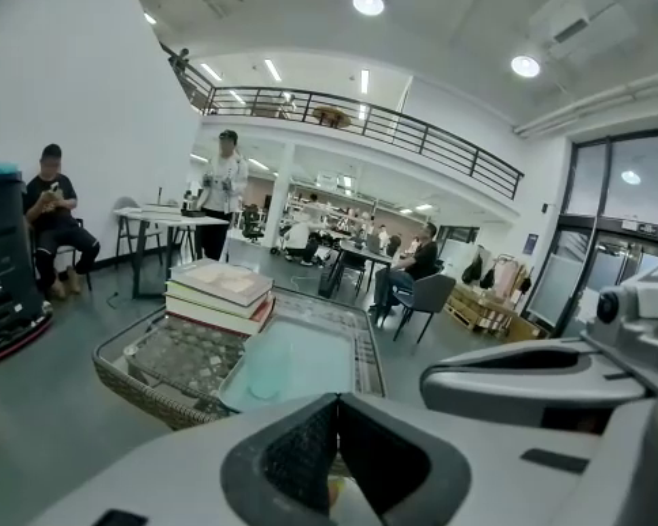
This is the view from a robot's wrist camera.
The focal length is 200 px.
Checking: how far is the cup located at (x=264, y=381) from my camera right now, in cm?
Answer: 29.5 cm
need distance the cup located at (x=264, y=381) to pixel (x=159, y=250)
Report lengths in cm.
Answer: 317.2 cm
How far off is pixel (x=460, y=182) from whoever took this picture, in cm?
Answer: 388.9 cm
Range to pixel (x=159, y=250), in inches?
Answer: 96.9 in
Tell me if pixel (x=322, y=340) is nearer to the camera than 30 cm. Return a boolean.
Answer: false
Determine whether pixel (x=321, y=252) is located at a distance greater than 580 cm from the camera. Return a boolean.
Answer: false
